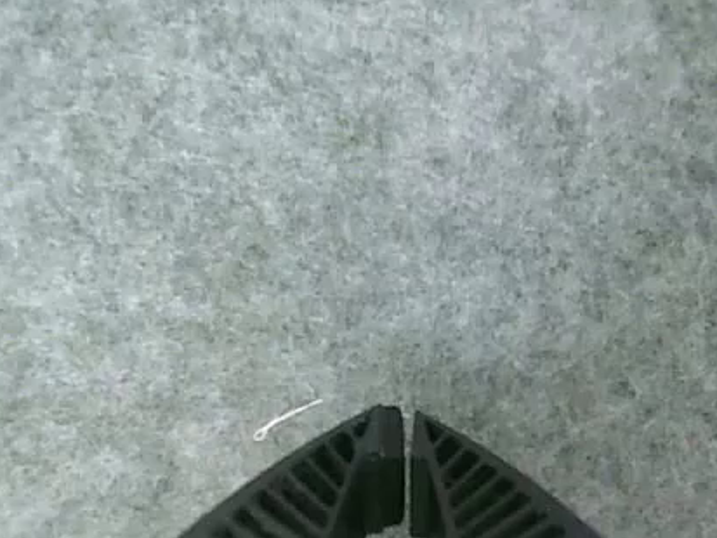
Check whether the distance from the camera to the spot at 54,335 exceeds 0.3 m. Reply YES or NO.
NO

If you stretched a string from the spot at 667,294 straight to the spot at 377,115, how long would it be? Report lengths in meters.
0.06 m

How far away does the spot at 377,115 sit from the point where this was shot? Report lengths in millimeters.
141 mm

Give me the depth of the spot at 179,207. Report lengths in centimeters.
14 cm

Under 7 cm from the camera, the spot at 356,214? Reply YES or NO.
NO

